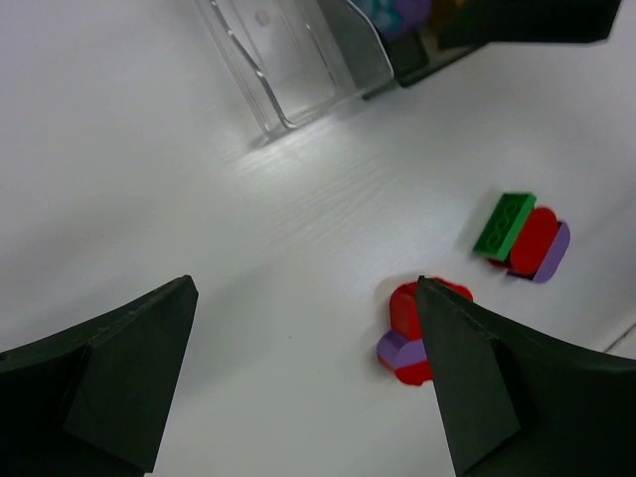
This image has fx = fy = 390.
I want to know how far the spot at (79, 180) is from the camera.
About 25.4 cm.
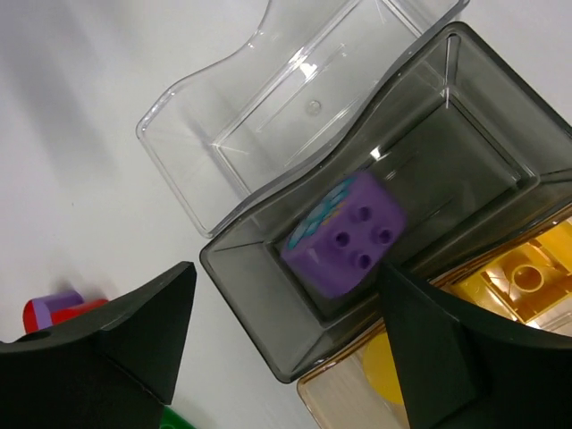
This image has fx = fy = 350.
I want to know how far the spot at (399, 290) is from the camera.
About 12.2 cm.
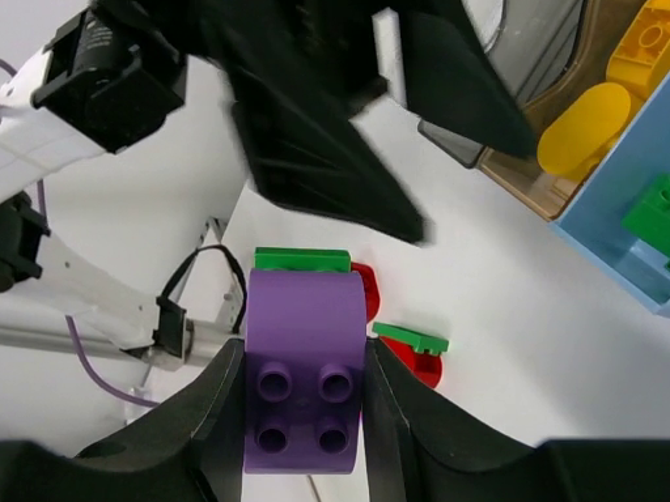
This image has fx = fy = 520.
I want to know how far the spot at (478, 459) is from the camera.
About 6.4 cm.
